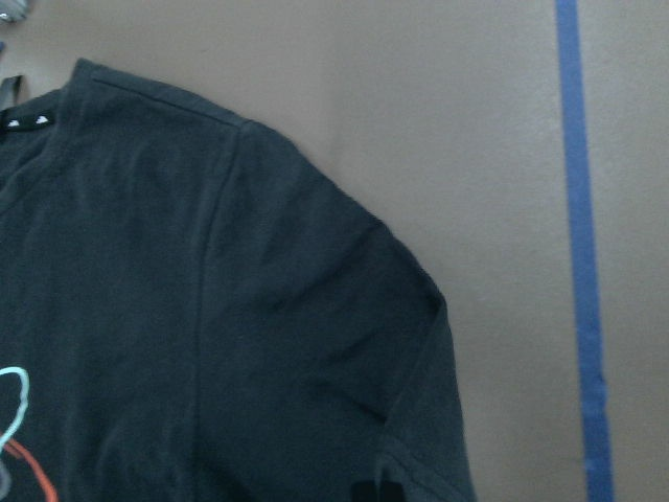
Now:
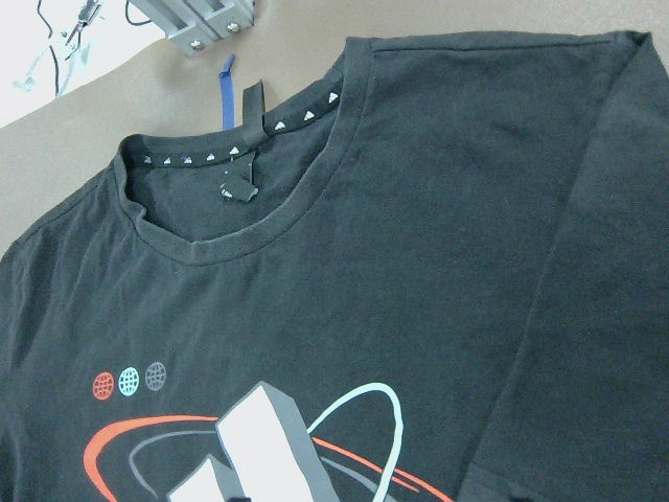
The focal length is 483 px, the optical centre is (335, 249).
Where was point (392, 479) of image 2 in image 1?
[5, 447]
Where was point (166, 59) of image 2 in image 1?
out of view
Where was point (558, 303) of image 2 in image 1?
[137, 333]
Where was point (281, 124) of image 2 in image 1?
[15, 123]
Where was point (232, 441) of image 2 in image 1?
out of view
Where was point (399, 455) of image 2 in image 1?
[16, 428]
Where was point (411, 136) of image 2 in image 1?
[102, 163]
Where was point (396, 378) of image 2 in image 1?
[32, 366]
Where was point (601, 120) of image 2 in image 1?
[216, 191]
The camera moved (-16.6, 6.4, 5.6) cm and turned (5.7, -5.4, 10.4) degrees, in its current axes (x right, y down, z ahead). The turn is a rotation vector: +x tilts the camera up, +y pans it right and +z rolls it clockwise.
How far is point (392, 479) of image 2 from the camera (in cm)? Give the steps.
Same point in image 1: (5, 447)
Lens distortion: small
Corrected for the turn = (5, 447) rotated by (-5.7, 5.4, -10.4) degrees = (97, 546)
Shift in x = 97 - 392 = -295 px
Pixels from centre = 97 - 335 = -238 px
Depth = (focal length · move right - pixels from centre · move ahead) / shift = (483 · (-16.6) - (-238) · 5.6) / (-295) = (-8017.8 - (-1332.8)) / (-295) = -6685 / (-295) = 22.7 cm
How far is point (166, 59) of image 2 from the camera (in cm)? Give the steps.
Same point in image 1: out of view, so can't triangulate
Depth by eye ≈ 37.9 cm
